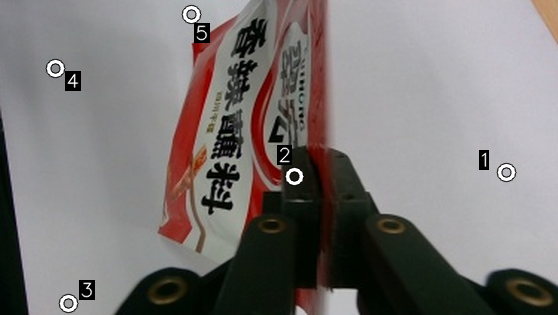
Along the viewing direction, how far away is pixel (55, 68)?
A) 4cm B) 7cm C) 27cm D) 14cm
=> C
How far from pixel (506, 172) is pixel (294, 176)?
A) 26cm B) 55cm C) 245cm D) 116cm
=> A
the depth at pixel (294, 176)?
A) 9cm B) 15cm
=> A
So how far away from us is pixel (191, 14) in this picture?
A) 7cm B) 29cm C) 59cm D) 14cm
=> B
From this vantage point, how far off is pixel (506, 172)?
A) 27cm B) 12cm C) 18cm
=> A
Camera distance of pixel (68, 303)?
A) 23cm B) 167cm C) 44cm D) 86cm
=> A
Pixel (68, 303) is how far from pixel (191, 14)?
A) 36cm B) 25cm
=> B
